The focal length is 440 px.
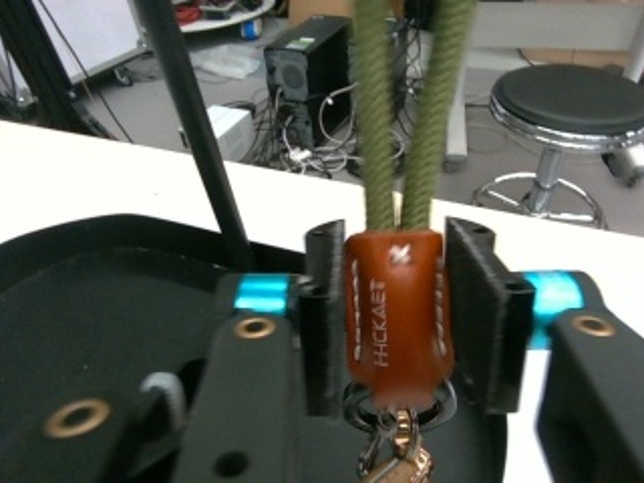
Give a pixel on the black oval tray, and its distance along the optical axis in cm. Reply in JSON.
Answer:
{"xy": [45, 302], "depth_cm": 27.1}

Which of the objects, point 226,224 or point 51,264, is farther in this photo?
point 51,264

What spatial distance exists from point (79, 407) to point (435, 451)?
16.2 cm

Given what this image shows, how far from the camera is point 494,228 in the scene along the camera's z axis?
12.41 inches

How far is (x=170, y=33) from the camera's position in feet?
0.513

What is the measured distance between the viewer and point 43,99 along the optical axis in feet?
4.008

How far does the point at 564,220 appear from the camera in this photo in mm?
1173

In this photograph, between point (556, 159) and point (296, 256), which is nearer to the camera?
point (296, 256)

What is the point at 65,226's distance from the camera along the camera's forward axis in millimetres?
274

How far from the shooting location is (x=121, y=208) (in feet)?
1.108

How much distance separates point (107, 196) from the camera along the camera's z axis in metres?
0.352

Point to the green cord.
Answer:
(429,117)

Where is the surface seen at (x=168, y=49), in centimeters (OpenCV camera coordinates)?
(-5.5, -6.8, 15.9)

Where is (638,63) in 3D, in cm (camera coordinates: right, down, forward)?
(107.5, -60.4, 140.4)

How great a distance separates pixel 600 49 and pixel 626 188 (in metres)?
0.529

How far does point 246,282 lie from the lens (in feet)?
0.278

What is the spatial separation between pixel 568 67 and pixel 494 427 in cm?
101.8

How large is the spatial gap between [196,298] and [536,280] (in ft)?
0.721

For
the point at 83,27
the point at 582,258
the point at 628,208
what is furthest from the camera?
the point at 83,27
